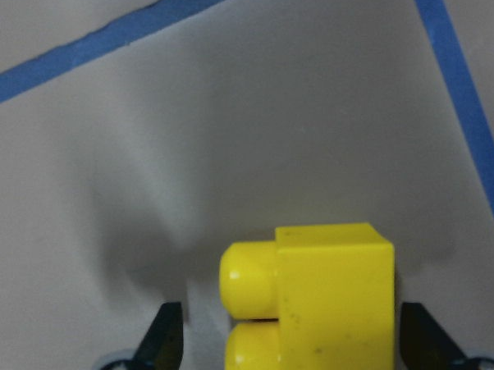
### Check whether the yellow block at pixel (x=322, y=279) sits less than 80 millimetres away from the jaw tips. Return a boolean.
True

